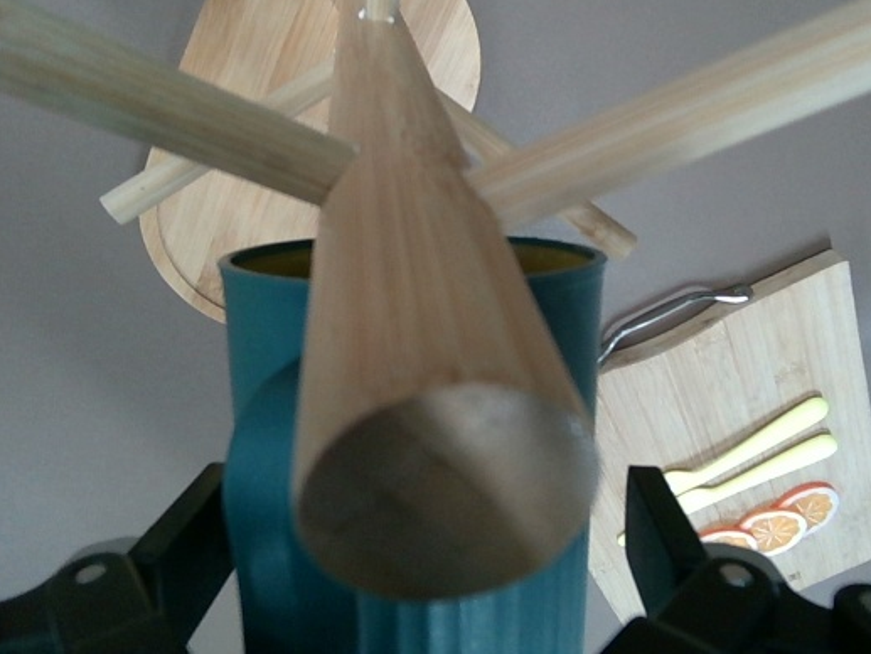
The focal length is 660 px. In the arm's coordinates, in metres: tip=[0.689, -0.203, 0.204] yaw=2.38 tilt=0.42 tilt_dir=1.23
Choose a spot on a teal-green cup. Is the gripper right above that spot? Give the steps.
Teal-green cup: pixel (295, 611)
Going straight down, the gripper lands at: (384, 201)
Offset right in the image: about -0.025 m
Offset up in the image: about 0.041 m (as if seen from straight overhead; perspective puts the point's pixel below the landing spot)
Image right, in the arm's axes = (cos(yaw), sin(yaw)) = (cos(2.38), sin(2.38)) = (-0.724, 0.690)
Image up, in the arm's axes = (-sin(yaw), cos(yaw)) = (-0.690, -0.724)
Move = offset right * image right + offset up * image up = -0.025 * (-0.724, 0.690) + 0.041 * (-0.690, -0.724) = (-0.010, -0.047) m
Target = tip + move = (0.689, -0.203) + (-0.010, -0.047) = (0.679, -0.250) m
Distance to move = sqrt((-0.010)^2 + (-0.047)^2) = 0.048 m
Lined up (within 0.02 m)? 0.048 >= 0.02, so no
